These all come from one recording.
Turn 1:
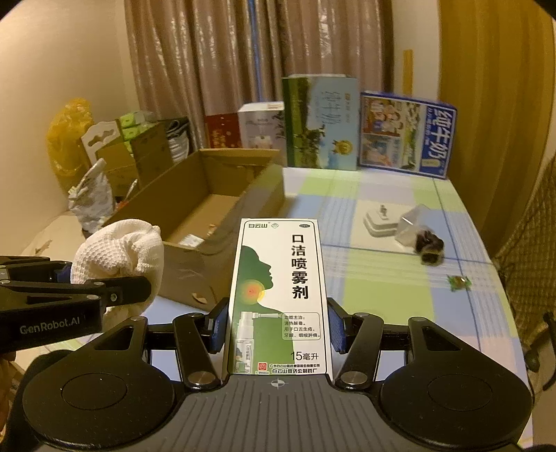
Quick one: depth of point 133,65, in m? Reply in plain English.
Roughly 1.45 m.

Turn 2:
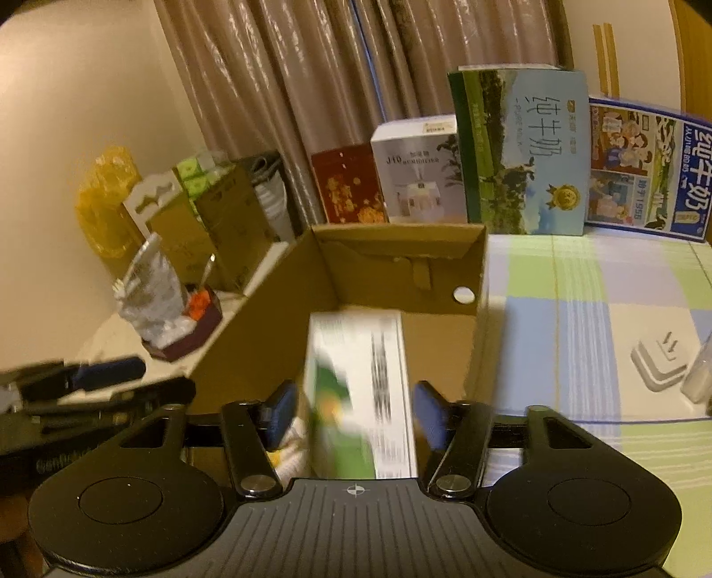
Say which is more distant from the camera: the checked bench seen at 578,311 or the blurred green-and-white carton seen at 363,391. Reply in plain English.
The checked bench lies farther out.

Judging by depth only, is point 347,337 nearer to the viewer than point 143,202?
yes

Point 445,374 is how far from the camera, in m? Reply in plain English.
Estimated at 0.35 m.

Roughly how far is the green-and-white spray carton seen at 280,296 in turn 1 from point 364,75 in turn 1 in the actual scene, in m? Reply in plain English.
That's roughly 1.63 m.

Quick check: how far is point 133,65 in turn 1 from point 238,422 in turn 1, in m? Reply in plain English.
Straight line: 2.28 m.

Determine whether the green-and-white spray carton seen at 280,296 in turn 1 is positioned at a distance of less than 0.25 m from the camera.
yes

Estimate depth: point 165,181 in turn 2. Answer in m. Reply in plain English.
Somewhere near 1.25 m.

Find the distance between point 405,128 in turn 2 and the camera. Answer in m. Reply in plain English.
About 0.47 m from the camera.

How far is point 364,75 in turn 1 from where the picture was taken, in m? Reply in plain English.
Somewhere near 1.28 m.

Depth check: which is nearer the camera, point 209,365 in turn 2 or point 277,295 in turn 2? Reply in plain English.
Looks like point 209,365 in turn 2.

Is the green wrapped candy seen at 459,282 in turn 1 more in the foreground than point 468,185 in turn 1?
yes

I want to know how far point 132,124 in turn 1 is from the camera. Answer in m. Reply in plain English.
Approximately 1.29 m.

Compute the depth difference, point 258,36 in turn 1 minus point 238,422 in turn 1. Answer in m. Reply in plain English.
Point 258,36 in turn 1 is 1.16 m farther back.

